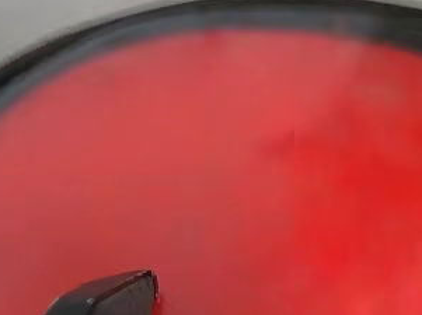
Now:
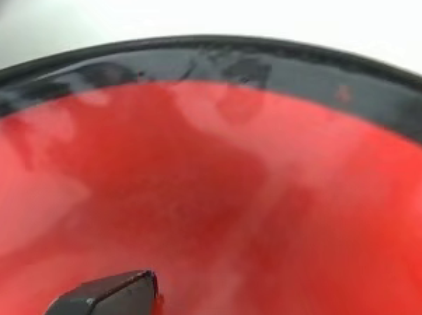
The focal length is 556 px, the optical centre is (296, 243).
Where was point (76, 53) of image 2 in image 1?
[92, 23]
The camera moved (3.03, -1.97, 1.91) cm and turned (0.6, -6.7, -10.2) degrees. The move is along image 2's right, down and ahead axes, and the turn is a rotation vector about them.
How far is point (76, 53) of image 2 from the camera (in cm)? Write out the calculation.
Match in image 1: (92, 23)
Lens distortion: small
Corrected for the turn = (92, 23) rotated by (-0.6, 6.7, 10.2) degrees = (203, 10)
Disparity in x = 203 − 76 = 127 px
Pixels from centre = 203 − 296 = -93 px
Depth = (focal length × move right − pixels from centre × move ahead) ÷ disparity = (556 × 3.03 − (-93) × 1.91) ÷ 127 = (1684.68 − (-177.63)) ÷ 127 = 1862.31 ÷ 127 = 14.7 cm
